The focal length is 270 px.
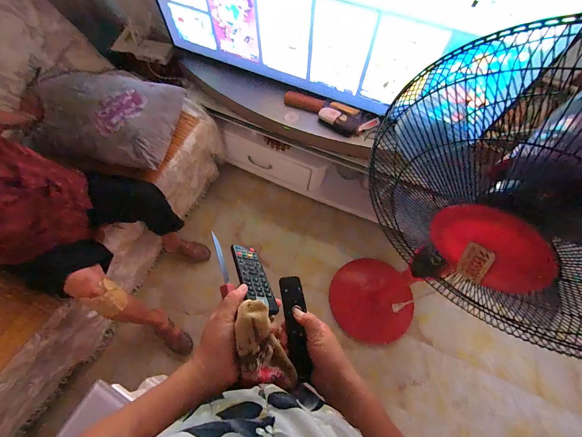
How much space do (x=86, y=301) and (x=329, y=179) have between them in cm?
109.0

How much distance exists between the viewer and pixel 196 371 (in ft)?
0.993

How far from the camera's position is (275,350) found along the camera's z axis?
36.3cm

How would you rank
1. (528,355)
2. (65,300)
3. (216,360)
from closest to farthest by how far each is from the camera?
(216,360) < (65,300) < (528,355)

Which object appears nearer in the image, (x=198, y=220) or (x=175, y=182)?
(x=175, y=182)

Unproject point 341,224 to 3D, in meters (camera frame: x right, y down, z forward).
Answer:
(0.255, 0.028, 1.383)

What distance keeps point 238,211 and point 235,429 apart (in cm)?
126.0

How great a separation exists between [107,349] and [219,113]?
1.213 m

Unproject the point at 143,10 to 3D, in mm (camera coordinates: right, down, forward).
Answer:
(-757, -1066, 1348)

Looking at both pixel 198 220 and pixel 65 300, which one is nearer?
pixel 65 300

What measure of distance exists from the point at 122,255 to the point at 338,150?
1063 millimetres

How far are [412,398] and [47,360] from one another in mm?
1396

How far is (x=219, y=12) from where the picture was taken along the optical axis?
997mm

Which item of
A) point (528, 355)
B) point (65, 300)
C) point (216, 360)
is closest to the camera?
point (216, 360)

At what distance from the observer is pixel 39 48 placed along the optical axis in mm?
1089

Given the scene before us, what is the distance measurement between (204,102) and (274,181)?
0.517m

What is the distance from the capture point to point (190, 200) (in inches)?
52.22

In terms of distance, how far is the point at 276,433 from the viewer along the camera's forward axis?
0.217 m

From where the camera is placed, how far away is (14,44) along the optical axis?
102.2 centimetres

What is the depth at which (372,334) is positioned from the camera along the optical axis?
127.0cm

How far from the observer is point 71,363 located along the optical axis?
100.8 cm

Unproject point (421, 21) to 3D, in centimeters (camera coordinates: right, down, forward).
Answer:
(36.9, -55.9, 76.7)

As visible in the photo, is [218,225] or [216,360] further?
[218,225]
